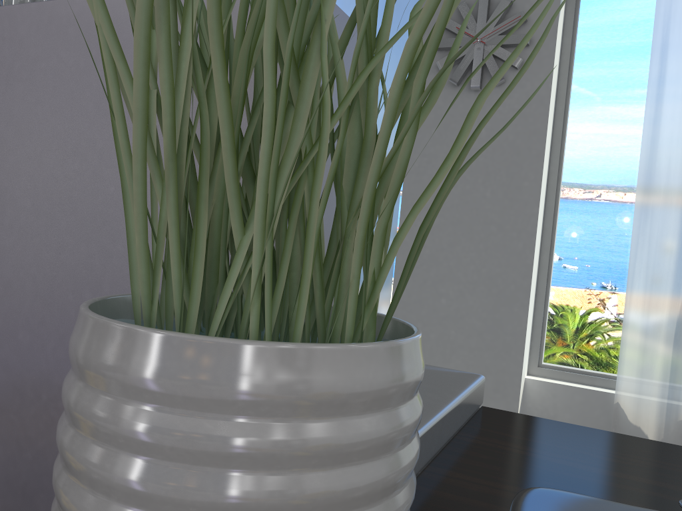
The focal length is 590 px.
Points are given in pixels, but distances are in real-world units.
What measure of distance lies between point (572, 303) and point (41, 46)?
10.4 ft

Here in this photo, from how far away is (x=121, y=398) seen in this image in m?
0.19

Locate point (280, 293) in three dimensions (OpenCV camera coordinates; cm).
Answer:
(-2, 1, 21)

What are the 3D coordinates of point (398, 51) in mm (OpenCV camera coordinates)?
(335, -1189, 3439)

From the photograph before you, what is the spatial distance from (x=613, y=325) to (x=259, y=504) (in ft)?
10.9

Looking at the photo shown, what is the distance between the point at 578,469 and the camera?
81cm

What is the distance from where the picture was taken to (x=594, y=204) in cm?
320

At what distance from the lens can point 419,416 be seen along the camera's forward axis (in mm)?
233

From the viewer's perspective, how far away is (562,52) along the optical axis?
325 centimetres

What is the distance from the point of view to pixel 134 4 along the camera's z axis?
0.26m

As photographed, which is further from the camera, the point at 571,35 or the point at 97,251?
the point at 571,35

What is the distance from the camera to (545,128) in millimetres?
3043

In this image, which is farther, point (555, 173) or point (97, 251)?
point (555, 173)

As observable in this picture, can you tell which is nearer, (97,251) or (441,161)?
(97,251)

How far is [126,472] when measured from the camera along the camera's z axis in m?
0.19

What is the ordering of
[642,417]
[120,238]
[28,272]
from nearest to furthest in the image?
[120,238], [28,272], [642,417]

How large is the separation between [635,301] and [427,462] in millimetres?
2561

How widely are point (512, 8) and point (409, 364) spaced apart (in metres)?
3.32

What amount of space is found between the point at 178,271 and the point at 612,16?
3.57 meters

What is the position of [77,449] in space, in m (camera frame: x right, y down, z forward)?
(-0.09, 0.07, 0.20)

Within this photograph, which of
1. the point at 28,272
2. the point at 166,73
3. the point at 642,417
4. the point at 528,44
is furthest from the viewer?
the point at 528,44

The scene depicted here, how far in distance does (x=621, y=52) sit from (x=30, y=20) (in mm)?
3328

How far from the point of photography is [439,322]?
10.7 feet
